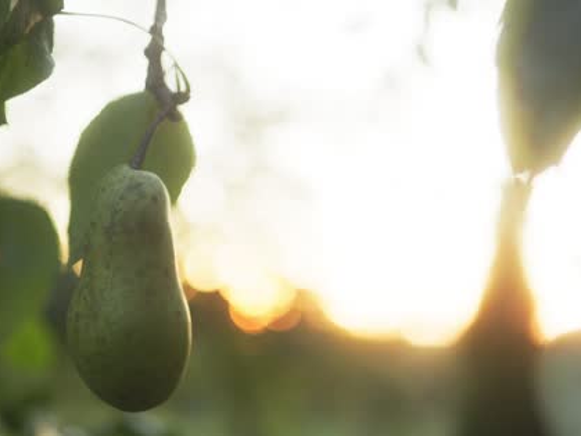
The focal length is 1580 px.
- the pear stem seen at 149,136 width (millimeters): 3
- the green pear seen at 129,296 major axis length (millimeters): 100
- the pear stem seen at 149,136 len (millimeters): 31
- true width of the green pear seen at 129,296 (millimeters): 46
